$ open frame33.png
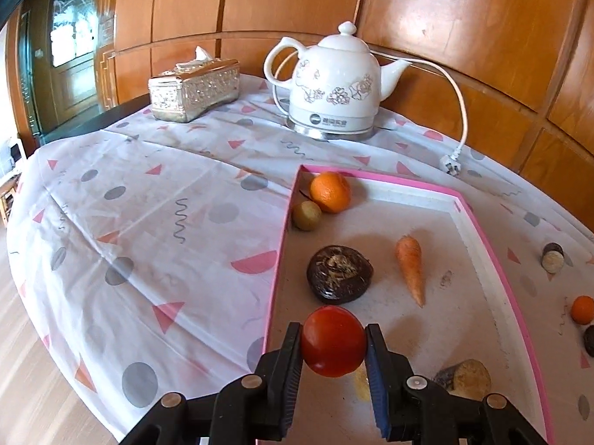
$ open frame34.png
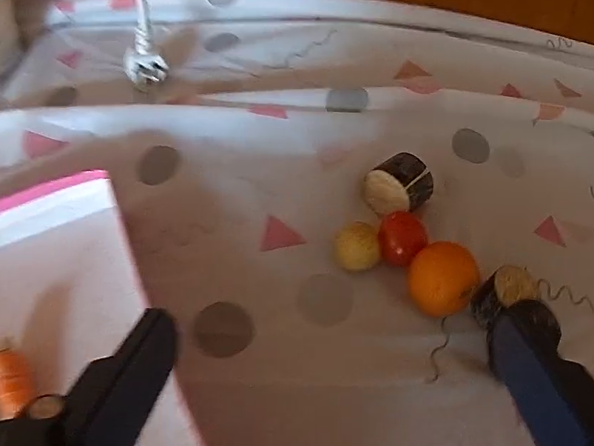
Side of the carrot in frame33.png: right.
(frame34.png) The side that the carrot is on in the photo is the left.
